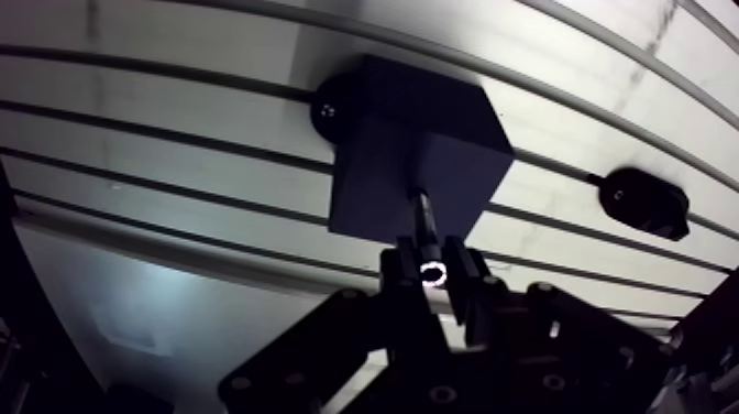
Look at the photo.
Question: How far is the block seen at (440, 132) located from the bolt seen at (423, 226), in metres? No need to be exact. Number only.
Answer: 0.04

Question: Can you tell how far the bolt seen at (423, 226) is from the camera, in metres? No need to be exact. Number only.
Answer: 0.18

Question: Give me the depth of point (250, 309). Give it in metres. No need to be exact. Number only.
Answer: 0.38

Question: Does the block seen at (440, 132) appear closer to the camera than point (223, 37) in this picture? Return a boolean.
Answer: true

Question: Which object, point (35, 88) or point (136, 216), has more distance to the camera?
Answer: point (136, 216)

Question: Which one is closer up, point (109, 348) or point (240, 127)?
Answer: point (240, 127)

